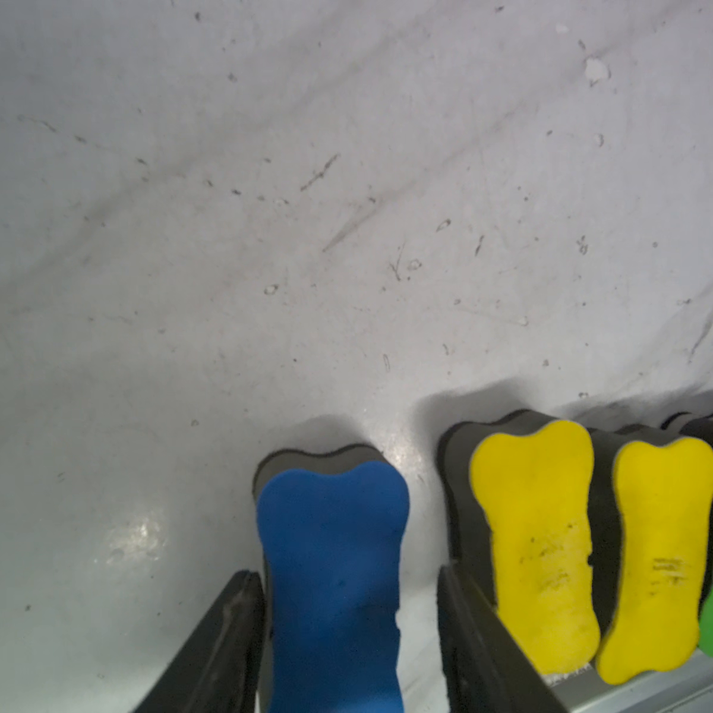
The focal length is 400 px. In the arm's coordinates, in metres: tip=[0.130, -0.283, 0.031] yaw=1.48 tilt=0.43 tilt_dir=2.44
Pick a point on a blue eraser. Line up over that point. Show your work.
Blue eraser: at (331, 617)
Spot straight below the gripper: (339, 584)
Gap right in the picture ≈ -0.004 m
Gap up in the picture ≈ -0.002 m
Picture right, in the arm's axes = (cos(yaw), sin(yaw)) = (cos(1.48), sin(1.48)) = (0.091, 0.996)
Picture up, in the arm's axes = (-sin(yaw), cos(yaw)) = (-0.996, 0.091)
Move = gap right · picture right + gap up · picture up = -0.004 · (0.091, 0.996) + (-0.002) · (-0.996, 0.091) = (0.002, -0.004) m
Target = tip + move = (0.130, -0.283) + (0.002, -0.004) = (0.132, -0.287) m
Length of the move = √(0.002² + (-0.004)²) = 0.004 m
Lined up before moving (within 0.02 m)? 0.004 < 0.02, so yes
